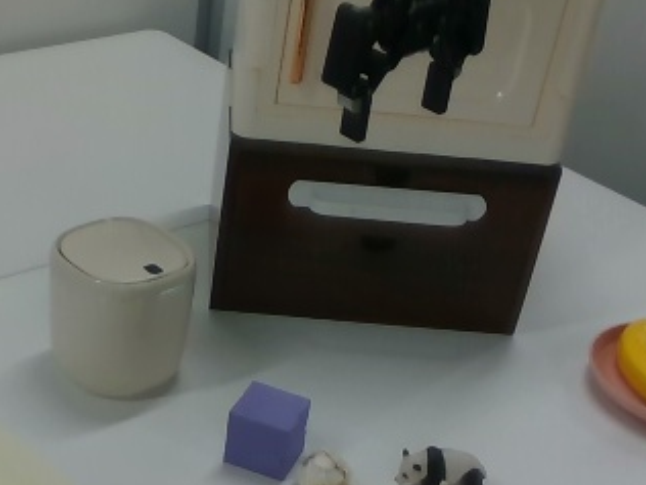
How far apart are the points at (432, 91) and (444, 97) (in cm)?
1.3
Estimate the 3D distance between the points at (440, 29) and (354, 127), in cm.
9.5
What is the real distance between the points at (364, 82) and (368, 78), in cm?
0.4
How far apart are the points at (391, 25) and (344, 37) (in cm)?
3.5
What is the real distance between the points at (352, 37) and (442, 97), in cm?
13.5
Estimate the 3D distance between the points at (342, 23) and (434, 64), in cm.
12.6
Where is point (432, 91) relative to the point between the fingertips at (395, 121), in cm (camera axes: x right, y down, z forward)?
3.2, -2.8, 1.8
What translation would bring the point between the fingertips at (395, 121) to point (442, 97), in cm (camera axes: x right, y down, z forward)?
3.9, -2.1, 1.2
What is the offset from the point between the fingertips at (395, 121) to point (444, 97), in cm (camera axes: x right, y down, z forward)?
4.0, -2.1, 1.0
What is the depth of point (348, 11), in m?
0.887
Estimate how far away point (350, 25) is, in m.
0.886
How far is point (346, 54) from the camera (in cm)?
89.4
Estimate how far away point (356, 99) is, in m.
0.922
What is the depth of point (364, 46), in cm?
88.9
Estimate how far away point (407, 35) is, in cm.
90.4
